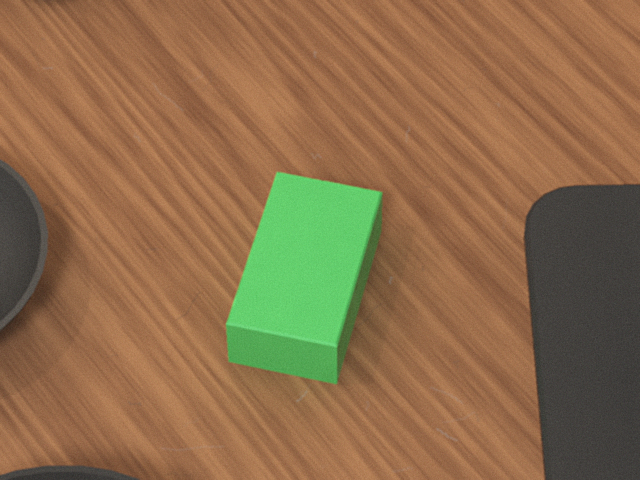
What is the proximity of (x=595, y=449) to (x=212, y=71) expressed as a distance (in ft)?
0.904

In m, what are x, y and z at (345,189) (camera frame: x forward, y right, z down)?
(0.972, 0.011, -0.022)

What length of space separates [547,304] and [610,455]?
0.080 meters

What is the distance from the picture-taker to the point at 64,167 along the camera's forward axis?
40.13 inches

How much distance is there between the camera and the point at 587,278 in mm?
967

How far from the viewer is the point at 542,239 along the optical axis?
98.0 cm

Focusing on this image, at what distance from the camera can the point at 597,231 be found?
98.3 cm

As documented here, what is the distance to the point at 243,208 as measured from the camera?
1.004 meters

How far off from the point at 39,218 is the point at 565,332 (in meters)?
0.235

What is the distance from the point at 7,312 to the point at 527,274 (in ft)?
0.755

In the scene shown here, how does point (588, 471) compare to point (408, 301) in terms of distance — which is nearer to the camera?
point (588, 471)

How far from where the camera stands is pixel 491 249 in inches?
38.96

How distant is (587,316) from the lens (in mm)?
955

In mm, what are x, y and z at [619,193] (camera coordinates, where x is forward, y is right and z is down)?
(996, 136, -21)

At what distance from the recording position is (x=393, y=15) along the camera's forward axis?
1.076 meters

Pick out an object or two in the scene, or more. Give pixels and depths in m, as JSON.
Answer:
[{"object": "block", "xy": [305, 278], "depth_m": 0.943}]

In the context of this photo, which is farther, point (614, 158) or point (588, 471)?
point (614, 158)
